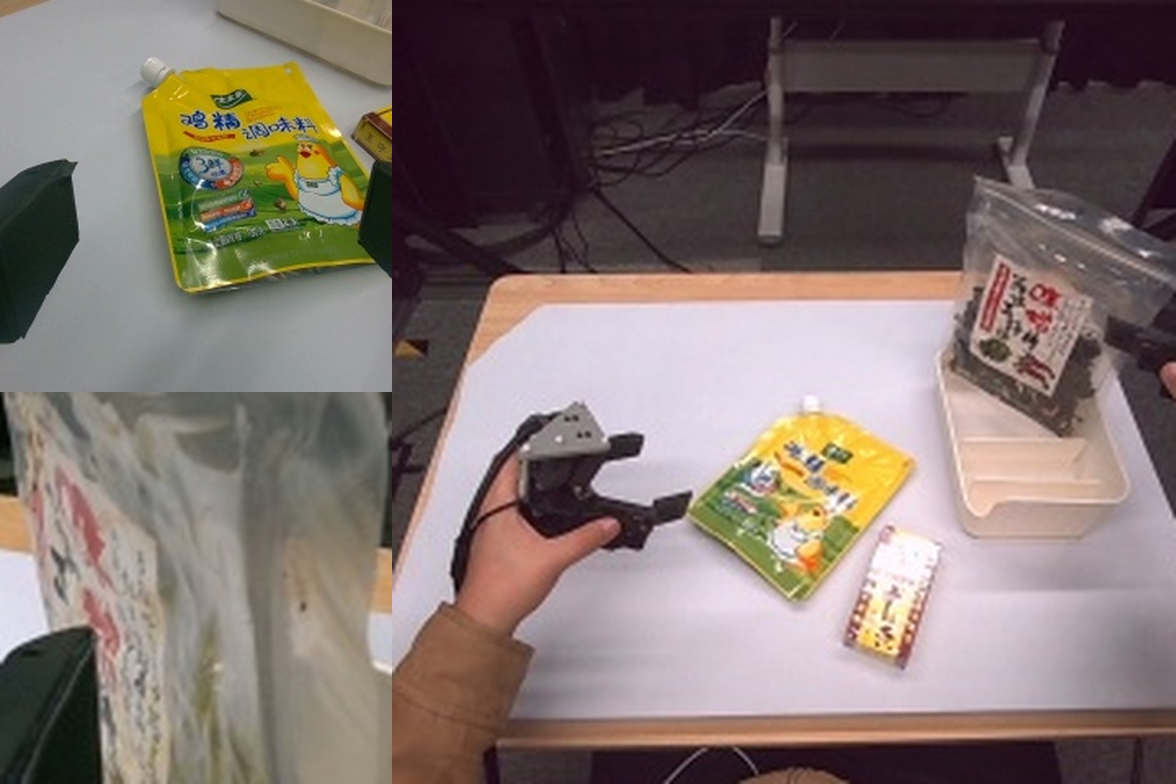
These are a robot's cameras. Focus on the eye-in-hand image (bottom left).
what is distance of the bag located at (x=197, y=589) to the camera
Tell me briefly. Somewhere near 4.4 inches.
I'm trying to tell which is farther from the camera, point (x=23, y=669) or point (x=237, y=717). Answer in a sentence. Point (x=237, y=717) is farther.
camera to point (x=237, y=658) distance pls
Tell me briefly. Roughly 4.1 inches.
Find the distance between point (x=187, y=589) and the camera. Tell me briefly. 4.5 inches from the camera.
